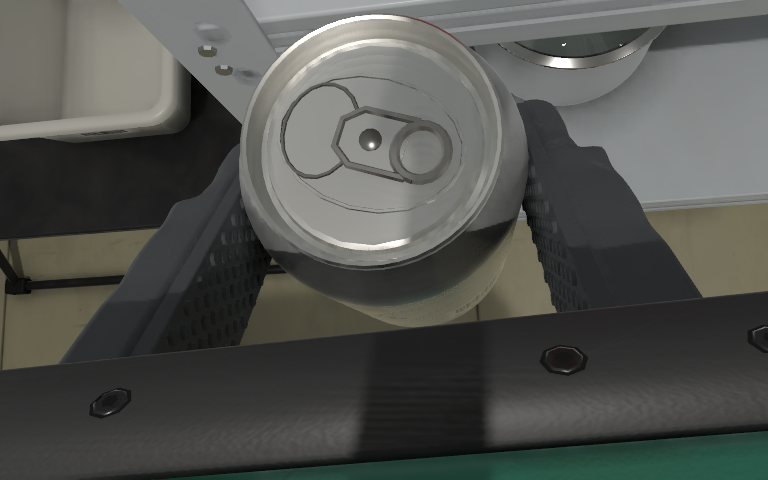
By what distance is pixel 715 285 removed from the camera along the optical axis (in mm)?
970

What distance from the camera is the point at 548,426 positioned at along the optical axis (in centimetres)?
6.1

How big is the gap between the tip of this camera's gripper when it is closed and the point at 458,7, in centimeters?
9.8

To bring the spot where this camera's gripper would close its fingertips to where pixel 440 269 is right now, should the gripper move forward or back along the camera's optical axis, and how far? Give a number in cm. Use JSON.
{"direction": "back", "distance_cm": 5.0}

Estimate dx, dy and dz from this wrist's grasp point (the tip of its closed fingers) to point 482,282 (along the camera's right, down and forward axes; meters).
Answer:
(0.023, 0.034, -0.010)

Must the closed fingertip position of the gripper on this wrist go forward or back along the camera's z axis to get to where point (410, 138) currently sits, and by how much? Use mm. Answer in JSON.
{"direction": "back", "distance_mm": 49}

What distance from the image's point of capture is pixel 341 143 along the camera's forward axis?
0.136m

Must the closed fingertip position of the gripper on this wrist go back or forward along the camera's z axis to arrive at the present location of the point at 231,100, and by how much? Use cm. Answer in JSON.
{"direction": "forward", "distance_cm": 13.5}

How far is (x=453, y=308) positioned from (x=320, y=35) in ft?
0.286

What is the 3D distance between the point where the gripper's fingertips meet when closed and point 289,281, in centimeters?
89.7

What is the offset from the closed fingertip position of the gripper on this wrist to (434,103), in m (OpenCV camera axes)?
(0.008, -0.006, -0.048)

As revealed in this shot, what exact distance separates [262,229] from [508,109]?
0.192 ft

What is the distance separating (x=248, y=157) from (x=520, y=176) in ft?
0.188

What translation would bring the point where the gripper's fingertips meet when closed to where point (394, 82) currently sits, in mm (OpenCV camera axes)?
(-1, -11, -46)

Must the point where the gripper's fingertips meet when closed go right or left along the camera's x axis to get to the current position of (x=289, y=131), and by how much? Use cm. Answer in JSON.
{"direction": "left", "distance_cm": 2.3}

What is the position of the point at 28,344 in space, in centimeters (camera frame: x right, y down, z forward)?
(-60.2, 17.7, 110.7)

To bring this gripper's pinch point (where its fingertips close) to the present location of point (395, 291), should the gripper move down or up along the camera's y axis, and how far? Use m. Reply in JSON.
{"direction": "down", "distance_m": 0.033}

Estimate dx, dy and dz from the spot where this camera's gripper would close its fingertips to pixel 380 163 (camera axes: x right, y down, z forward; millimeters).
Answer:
(-4, 7, -51)

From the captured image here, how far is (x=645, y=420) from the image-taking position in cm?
5.9

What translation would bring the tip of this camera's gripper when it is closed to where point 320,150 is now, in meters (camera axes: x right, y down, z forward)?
(-0.016, 0.004, -0.047)
